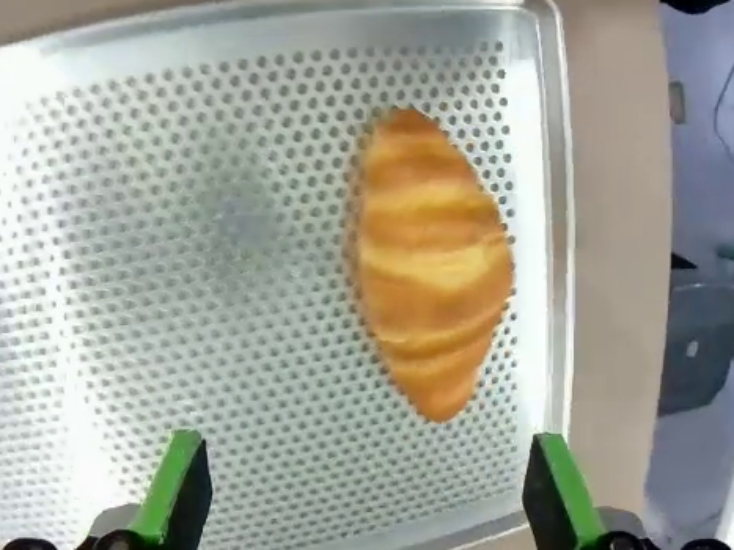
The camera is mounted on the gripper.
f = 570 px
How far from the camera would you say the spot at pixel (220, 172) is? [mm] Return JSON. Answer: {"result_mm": 240}
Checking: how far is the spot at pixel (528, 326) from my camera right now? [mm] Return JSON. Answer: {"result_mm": 298}
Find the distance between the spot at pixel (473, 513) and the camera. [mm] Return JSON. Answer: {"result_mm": 320}
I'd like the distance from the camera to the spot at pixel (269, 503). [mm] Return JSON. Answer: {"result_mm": 283}
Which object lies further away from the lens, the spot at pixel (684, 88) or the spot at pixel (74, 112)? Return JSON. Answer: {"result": "spot at pixel (684, 88)"}
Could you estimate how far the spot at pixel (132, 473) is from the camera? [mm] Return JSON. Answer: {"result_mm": 260}
